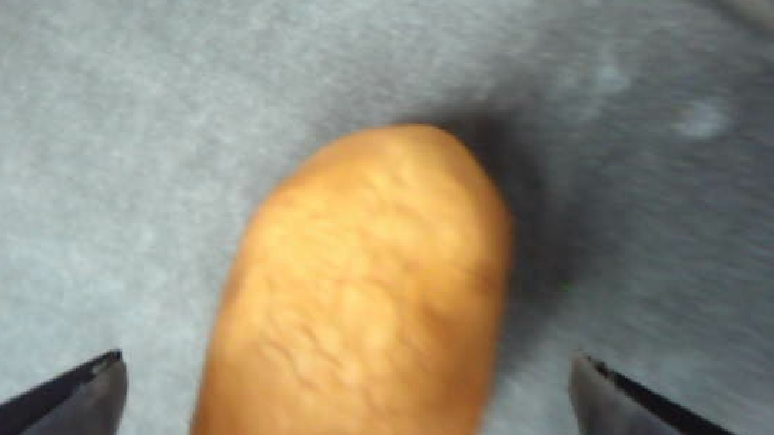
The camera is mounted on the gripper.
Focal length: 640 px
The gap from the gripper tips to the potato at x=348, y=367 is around 2.7 centimeters.
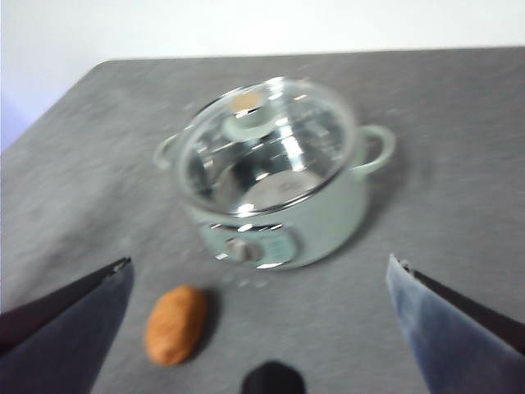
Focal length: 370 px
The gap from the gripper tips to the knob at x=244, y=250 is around 28.2 centimeters.
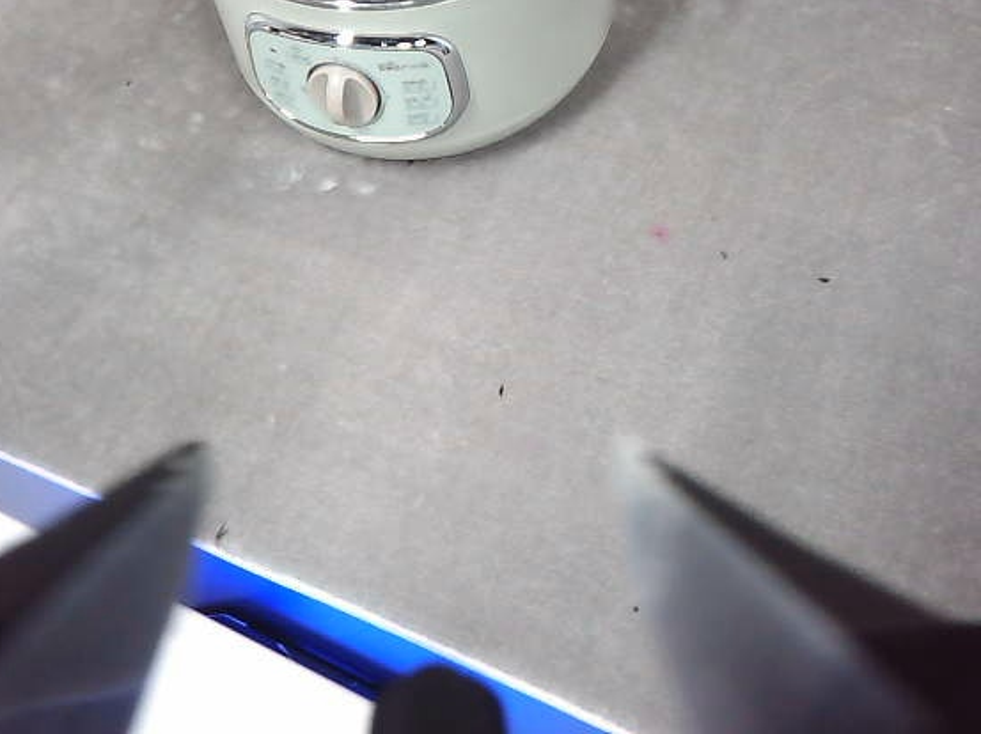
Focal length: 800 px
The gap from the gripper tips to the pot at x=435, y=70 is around 31.1 centimeters.
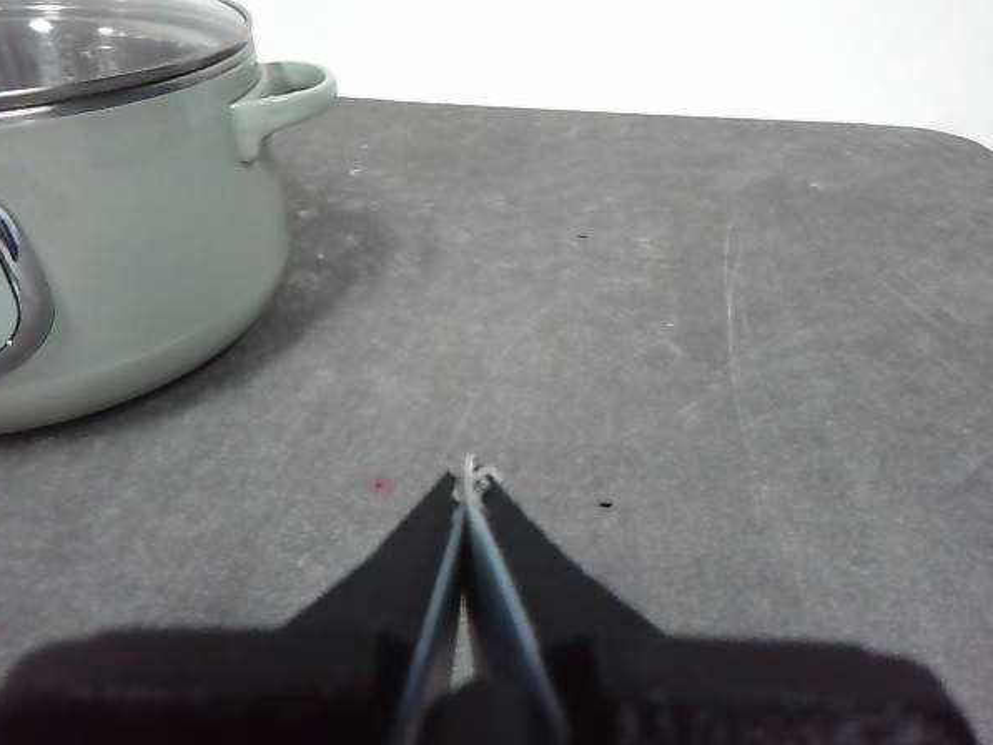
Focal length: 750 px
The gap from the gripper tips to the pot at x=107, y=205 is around 20.1 centimeters.
